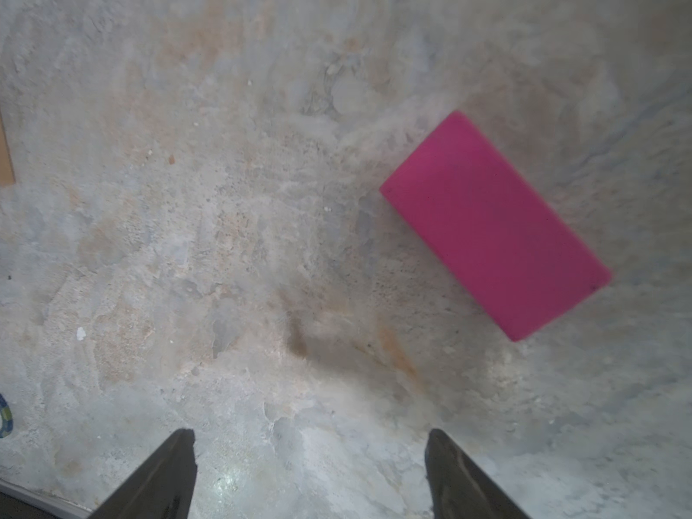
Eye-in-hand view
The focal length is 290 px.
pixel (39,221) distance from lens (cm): 15
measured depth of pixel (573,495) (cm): 11
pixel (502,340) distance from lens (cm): 11
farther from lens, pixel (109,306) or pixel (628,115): pixel (109,306)
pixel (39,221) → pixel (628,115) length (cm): 26
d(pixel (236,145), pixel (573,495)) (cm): 18
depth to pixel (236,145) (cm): 12
